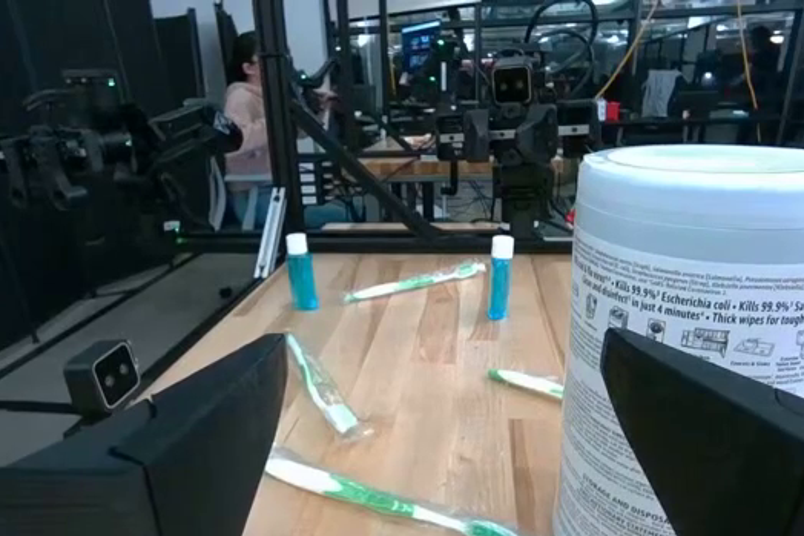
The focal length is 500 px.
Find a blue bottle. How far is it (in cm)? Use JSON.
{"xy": [296, 260], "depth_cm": 57.5}
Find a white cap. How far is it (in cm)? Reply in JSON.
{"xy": [500, 240], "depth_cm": 54.0}
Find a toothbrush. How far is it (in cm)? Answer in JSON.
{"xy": [310, 476], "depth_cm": 33.0}
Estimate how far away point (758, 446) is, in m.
0.070
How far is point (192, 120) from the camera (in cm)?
68.9
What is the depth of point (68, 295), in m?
2.804
